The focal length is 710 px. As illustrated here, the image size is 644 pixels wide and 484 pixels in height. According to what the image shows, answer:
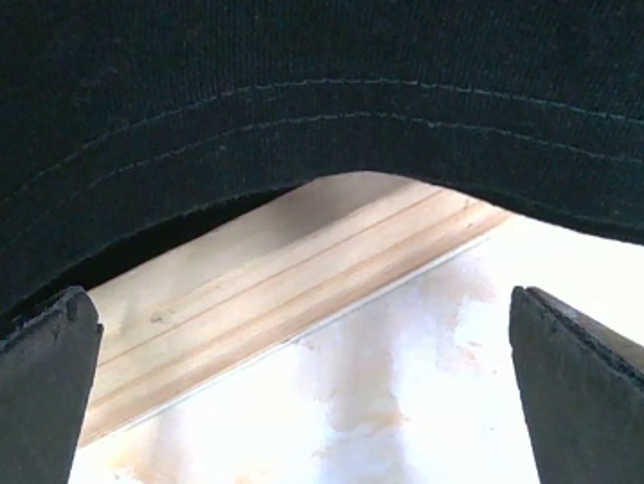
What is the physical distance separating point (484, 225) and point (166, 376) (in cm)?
11.7

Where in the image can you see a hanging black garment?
[254,17]

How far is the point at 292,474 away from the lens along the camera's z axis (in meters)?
0.209

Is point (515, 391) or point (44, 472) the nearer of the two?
point (44, 472)

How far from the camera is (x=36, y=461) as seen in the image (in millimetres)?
116

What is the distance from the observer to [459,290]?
23.7cm

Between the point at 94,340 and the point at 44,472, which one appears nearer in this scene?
the point at 44,472

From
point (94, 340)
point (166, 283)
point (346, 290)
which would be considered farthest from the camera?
point (346, 290)

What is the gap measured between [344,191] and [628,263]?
0.350 ft

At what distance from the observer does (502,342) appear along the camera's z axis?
225 mm

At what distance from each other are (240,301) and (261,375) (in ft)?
0.127

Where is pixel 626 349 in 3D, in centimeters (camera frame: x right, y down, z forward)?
(4.5, 1.6, 10.7)

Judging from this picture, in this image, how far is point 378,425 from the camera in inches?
8.45

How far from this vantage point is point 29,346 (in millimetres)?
113

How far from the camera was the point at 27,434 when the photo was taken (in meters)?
0.112

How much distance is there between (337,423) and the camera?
21.6 cm

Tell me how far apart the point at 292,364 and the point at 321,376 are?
0.010m

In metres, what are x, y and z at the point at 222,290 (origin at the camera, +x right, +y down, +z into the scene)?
(-0.027, 0.013, 0.190)
